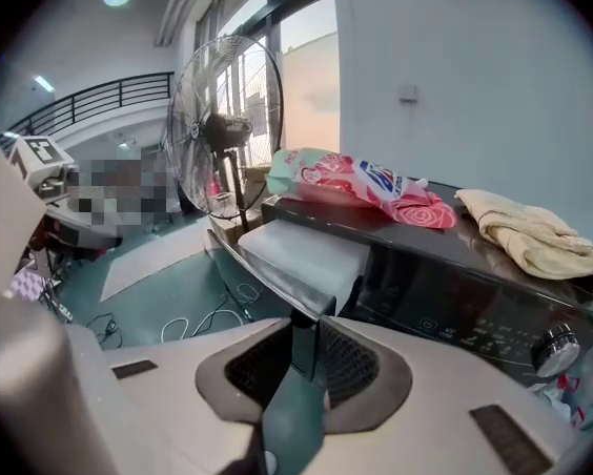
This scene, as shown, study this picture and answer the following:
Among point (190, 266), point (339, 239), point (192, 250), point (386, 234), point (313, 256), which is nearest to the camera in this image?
point (386, 234)

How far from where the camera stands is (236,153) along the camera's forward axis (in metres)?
0.67

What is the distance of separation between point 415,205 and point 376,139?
72.4 centimetres

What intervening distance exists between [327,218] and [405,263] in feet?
0.36

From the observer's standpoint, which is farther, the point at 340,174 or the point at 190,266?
the point at 190,266

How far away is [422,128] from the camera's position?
51.4cm

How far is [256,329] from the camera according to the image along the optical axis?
0.08 meters

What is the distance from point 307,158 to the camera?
24.3 centimetres

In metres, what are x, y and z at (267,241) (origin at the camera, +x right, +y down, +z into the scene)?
(-0.039, 0.005, 0.214)

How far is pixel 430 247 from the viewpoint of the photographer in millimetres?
123

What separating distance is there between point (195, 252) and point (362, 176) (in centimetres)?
194.0

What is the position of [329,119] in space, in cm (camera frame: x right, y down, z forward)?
(25.7, -98.1, 112.6)

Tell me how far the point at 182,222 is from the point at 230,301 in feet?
7.33

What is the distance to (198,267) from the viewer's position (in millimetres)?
1430

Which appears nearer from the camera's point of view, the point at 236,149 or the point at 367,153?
the point at 236,149

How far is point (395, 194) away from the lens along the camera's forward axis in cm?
20.2

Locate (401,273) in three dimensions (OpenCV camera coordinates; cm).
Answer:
(10.5, 3.6, 13.8)

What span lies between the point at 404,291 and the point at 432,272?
37mm

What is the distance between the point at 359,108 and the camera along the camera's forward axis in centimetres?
67.2

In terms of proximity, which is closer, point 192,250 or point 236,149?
point 236,149

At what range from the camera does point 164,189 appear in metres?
2.73

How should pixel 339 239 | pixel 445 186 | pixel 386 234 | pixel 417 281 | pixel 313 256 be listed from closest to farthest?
pixel 417 281, pixel 386 234, pixel 313 256, pixel 339 239, pixel 445 186

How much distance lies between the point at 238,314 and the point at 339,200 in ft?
3.39
